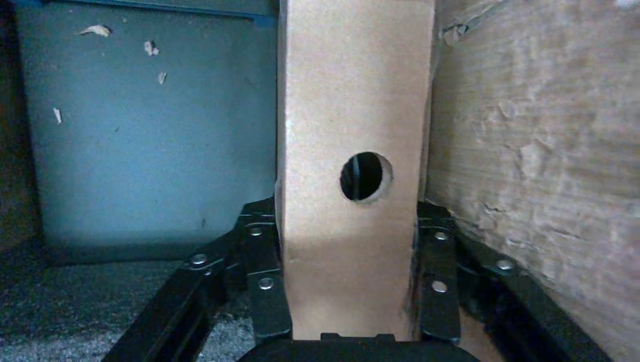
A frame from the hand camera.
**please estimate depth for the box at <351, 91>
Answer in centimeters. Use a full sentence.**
Measured from the camera, the box at <351, 91> is 11.0 cm away.

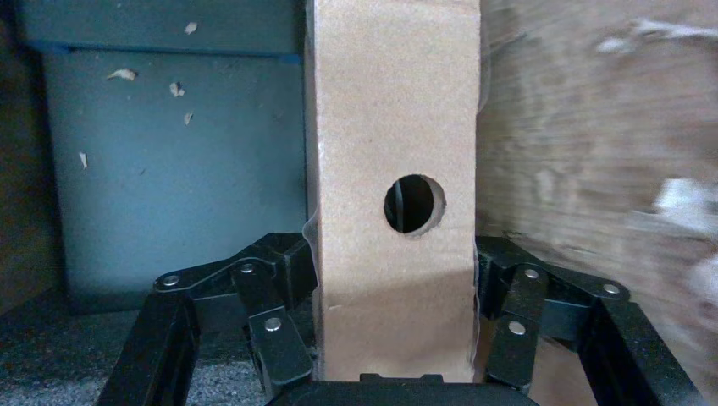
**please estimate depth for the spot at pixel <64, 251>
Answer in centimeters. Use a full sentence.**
Measured from the camera, the spot at pixel <64, 251> is 25.4 cm away.

